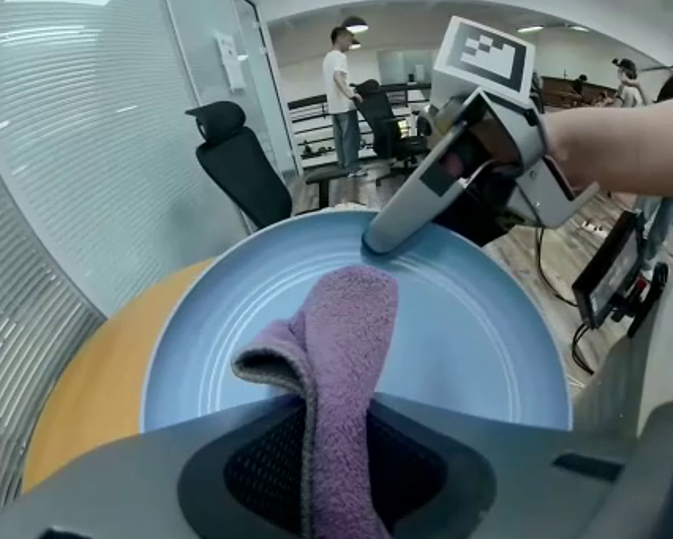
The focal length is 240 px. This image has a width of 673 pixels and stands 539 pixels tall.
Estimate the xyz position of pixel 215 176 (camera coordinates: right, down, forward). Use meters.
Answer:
(-0.447, -0.352, 0.797)

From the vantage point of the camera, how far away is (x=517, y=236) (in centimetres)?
154.3

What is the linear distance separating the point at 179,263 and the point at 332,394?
3.749 feet

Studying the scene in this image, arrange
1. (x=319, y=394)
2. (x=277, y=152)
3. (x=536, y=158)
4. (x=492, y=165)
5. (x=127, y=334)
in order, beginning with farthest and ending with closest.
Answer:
(x=277, y=152), (x=127, y=334), (x=492, y=165), (x=536, y=158), (x=319, y=394)

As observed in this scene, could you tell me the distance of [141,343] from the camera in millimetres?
421

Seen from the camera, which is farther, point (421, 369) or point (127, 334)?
point (127, 334)

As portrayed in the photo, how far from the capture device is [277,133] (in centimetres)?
257.2

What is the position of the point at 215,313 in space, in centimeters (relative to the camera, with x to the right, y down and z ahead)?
(-8.2, 3.0, 15.0)

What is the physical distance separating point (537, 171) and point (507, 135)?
39 mm

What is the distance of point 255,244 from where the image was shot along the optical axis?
6.44 inches

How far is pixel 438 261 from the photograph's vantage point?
0.180 m

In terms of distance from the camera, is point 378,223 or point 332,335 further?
point 378,223

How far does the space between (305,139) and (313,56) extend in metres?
1.995

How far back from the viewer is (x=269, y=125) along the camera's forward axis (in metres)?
2.330

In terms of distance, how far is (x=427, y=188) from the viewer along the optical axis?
0.148 metres

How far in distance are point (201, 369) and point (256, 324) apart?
0.155ft

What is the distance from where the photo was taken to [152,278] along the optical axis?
31.60 inches

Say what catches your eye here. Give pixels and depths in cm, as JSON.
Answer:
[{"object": "purple cloth", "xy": [351, 346], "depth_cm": 9.4}]
